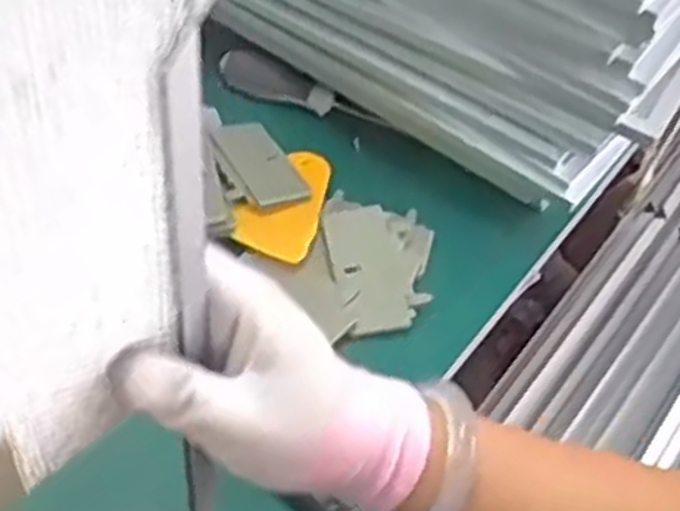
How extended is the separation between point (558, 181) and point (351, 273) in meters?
0.138

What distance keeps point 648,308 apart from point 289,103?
1.576 feet

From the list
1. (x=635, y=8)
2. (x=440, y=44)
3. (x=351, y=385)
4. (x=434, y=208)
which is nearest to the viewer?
(x=351, y=385)

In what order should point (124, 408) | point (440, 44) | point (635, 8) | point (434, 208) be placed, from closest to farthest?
1. point (124, 408)
2. point (635, 8)
3. point (440, 44)
4. point (434, 208)

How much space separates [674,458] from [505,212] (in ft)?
1.799

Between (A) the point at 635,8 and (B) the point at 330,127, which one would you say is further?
(B) the point at 330,127

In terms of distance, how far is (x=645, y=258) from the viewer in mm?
978

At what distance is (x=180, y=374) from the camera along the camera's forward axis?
1.132ft

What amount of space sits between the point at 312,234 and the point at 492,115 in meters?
0.134

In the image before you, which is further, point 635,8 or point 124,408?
point 635,8

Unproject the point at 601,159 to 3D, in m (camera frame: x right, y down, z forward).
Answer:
(0.155, -0.057, 0.611)

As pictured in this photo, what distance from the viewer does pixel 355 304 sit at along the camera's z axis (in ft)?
2.023

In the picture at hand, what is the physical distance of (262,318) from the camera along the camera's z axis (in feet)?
1.179

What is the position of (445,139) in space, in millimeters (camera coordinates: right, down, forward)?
(68, -76, 658)

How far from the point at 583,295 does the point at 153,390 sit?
765 mm

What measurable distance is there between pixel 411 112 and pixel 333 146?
0.080 meters

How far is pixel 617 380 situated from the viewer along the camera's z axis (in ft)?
3.534

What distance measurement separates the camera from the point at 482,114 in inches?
24.86

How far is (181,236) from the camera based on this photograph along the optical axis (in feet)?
1.024

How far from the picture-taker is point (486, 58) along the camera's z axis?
0.609 metres

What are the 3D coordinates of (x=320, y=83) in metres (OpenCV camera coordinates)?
(-0.015, -0.124, 0.715)

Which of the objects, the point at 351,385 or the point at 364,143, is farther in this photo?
the point at 364,143

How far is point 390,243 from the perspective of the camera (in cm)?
63.3
